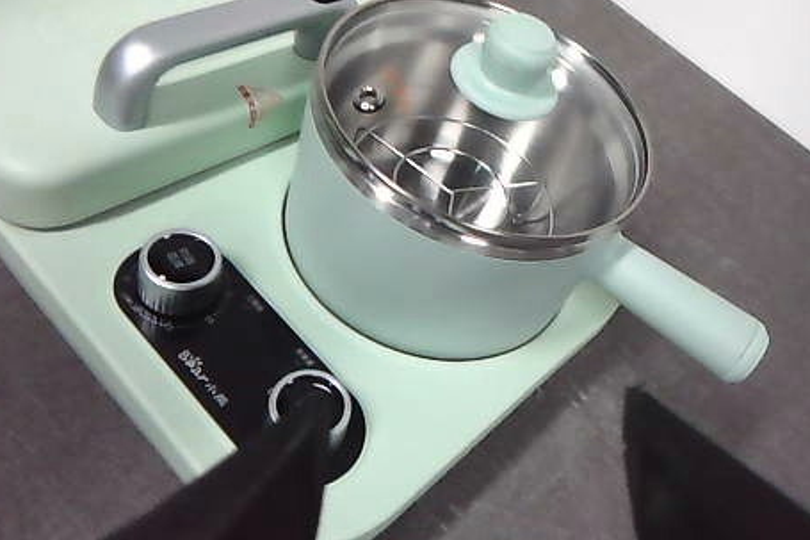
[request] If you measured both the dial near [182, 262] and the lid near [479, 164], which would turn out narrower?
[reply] dial
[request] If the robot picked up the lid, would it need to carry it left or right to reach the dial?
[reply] left
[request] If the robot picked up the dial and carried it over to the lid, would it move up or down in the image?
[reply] up
